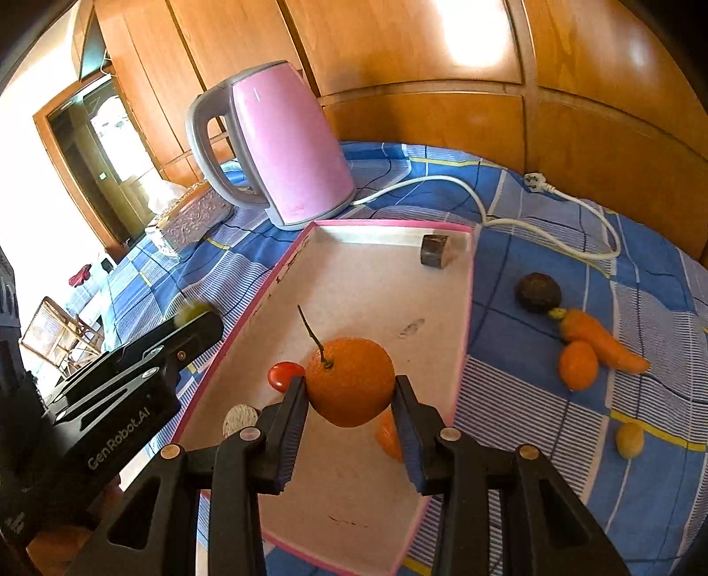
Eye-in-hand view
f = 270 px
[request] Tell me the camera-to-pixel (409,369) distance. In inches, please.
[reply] approximately 7.8 inches
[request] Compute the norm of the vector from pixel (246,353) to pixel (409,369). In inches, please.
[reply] approximately 5.7 inches
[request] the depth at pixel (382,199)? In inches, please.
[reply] approximately 14.4 inches
